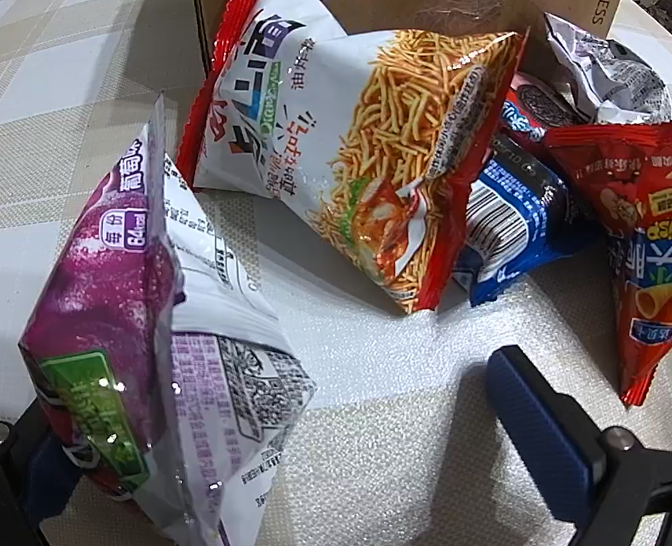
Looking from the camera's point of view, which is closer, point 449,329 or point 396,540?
point 396,540

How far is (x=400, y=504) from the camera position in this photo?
0.103 metres

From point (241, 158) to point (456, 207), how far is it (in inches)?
2.71

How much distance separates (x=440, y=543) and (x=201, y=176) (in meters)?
0.140

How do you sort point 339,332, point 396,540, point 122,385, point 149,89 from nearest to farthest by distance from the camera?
1. point 122,385
2. point 396,540
3. point 339,332
4. point 149,89

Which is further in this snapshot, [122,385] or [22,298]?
[22,298]

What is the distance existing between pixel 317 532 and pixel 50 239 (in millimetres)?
135

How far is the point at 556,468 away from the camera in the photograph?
0.241ft

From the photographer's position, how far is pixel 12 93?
0.178 meters

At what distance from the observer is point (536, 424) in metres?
0.086

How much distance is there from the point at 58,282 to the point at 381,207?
0.079m

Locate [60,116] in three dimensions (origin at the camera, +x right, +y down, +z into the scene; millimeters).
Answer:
(-136, -74, 167)

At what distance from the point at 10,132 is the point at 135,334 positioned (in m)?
0.185

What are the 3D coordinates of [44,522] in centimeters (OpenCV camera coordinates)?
(-8.2, 7.7, 8.6)

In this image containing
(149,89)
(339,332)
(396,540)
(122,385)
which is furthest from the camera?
(149,89)

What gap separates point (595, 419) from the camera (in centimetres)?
11.7

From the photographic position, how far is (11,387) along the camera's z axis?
0.345 ft

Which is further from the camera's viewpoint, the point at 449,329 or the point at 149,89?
the point at 149,89

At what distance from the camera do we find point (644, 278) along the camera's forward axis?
0.359 ft

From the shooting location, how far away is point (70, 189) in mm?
145

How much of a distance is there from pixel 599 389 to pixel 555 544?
0.054m

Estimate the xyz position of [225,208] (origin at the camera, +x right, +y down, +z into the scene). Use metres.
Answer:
(-0.039, -0.023, 0.146)

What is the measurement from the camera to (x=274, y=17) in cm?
10.9
